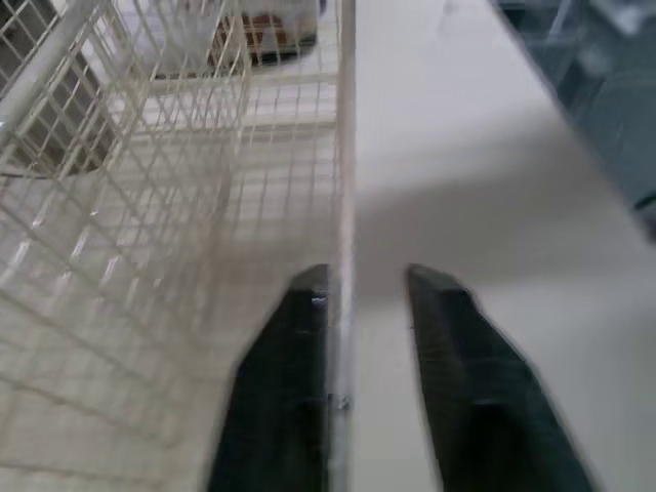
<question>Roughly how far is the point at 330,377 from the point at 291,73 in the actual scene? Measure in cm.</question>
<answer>29.3 centimeters</answer>
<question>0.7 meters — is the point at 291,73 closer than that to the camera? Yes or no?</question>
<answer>Yes</answer>
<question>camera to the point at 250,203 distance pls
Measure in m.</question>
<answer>0.243 meters</answer>
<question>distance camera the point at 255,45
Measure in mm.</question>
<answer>302 millimeters</answer>
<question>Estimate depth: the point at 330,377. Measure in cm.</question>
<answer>6.7 centimeters</answer>
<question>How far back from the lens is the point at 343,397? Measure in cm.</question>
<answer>6.9 centimeters</answer>
